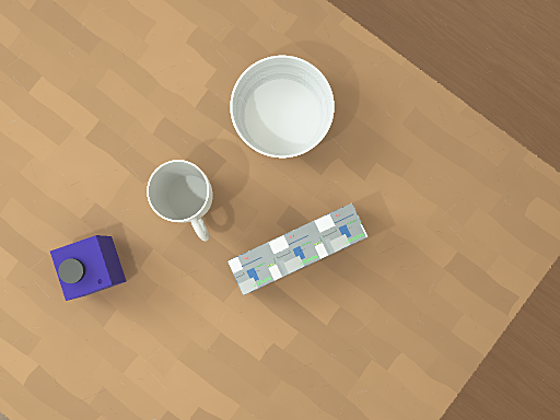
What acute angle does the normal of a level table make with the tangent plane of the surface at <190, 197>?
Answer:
90°
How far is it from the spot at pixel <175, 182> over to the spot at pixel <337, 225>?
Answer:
9.9 inches
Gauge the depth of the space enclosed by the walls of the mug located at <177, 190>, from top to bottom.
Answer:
3.8 inches
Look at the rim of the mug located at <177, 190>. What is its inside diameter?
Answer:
3.1 inches
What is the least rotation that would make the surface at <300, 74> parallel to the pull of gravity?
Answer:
14°
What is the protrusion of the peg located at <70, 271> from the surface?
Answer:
0.4 inches
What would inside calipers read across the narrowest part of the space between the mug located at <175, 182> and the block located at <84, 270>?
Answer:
3.5 inches
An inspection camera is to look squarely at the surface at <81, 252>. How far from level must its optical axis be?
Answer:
90°
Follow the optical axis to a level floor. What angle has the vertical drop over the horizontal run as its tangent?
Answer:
86°
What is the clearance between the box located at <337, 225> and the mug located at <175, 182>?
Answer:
1.6 inches
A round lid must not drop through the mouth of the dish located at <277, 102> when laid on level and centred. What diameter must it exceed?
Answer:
5.5 inches
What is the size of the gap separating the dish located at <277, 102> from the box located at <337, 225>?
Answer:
3.6 inches
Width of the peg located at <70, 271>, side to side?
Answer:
1.3 inches
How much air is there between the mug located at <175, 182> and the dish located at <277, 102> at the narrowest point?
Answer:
2.8 inches
